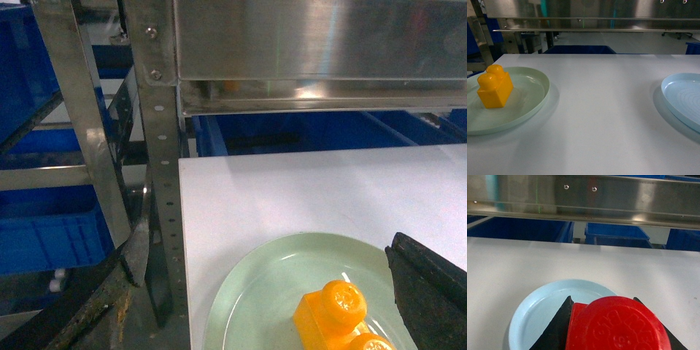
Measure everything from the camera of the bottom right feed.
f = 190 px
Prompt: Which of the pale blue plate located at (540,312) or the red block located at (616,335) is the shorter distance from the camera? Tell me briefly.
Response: Looks like the red block.

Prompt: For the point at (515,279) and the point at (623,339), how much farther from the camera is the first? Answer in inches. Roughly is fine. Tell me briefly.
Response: About 12 inches further away.

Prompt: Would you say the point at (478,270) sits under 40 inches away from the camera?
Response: Yep.

